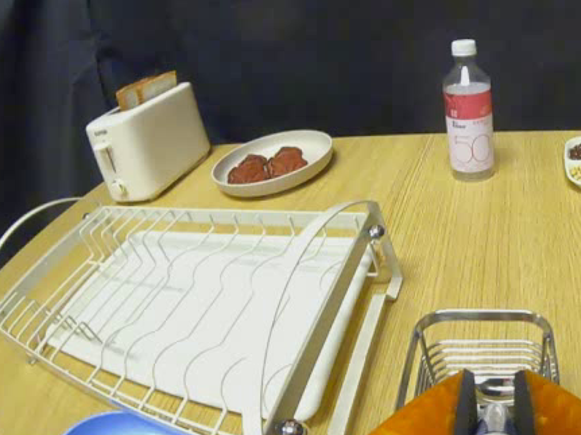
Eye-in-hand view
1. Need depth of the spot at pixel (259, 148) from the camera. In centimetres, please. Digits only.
75.4
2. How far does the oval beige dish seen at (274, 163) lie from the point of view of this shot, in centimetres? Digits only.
67.4
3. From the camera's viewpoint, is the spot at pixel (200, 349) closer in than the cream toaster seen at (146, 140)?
Yes
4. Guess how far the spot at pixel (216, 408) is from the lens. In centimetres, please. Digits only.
31.8
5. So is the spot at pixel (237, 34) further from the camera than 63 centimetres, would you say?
Yes
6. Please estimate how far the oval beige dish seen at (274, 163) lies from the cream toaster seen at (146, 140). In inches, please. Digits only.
8.8
